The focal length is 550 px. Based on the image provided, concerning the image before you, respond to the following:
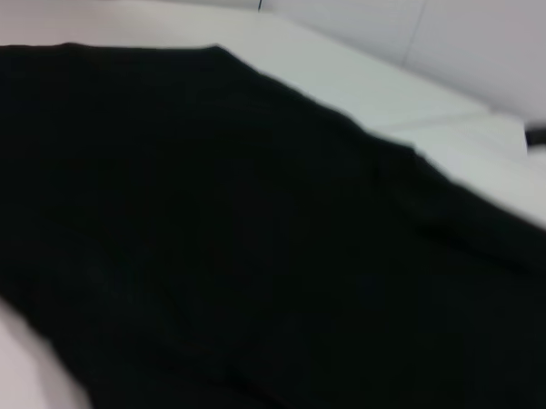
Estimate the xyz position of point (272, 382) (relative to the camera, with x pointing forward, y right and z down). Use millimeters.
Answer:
(301, -1, 97)

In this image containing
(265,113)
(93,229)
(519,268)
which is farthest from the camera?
(265,113)

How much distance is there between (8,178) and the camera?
41.6 centimetres

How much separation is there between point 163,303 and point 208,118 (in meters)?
0.320

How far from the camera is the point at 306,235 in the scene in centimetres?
44.9

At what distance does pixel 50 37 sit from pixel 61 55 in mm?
83

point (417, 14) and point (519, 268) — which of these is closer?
point (519, 268)

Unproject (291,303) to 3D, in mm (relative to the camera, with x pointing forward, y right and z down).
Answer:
(366, 12, 66)

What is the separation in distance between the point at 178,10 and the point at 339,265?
791mm

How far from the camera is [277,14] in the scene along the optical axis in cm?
126.4

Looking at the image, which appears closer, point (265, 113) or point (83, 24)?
point (265, 113)

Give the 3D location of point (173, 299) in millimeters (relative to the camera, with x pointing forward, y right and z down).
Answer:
(340, -61, 59)

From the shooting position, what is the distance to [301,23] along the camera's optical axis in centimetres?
122.9

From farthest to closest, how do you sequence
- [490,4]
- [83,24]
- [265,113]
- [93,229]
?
[490,4]
[83,24]
[265,113]
[93,229]

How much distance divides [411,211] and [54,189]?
1.021ft

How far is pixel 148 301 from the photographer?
0.334 m

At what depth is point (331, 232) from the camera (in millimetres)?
462

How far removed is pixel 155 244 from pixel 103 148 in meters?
0.148

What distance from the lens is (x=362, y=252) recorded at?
0.444 m

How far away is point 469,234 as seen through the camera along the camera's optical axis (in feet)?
1.615

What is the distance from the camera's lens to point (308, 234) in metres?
0.451

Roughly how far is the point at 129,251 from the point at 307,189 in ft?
0.659

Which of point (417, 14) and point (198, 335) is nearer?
point (198, 335)
